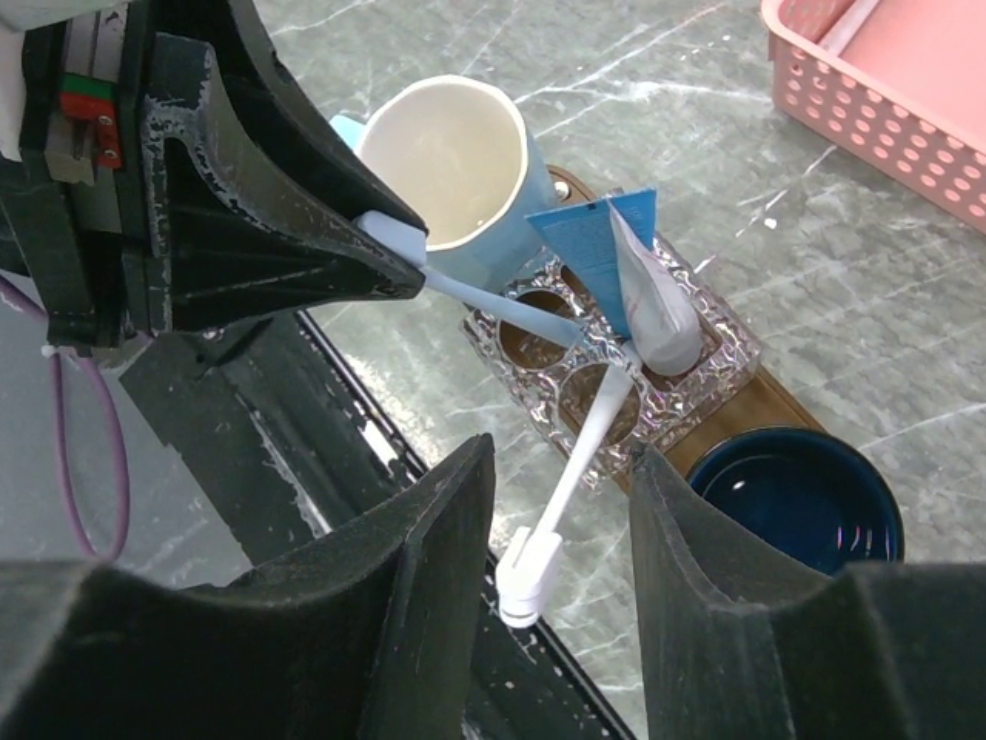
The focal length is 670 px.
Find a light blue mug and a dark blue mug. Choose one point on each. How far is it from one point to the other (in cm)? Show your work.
Light blue mug: at (447, 145), depth ≈ 32.7 cm
Dark blue mug: at (781, 477), depth ≈ 34.2 cm
Offset across the image ≈ 23.5 cm
Depth offset = 34.2 − 32.7 = 1.5 cm
Total distance = √(offset across the image² + depth offset²) = √(23.5² + 1.5²) = 23.5 cm
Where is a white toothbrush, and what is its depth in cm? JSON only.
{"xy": [387, 230], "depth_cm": 22.1}
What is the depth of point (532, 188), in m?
0.293
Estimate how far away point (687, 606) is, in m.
0.056
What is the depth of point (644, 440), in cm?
28.6
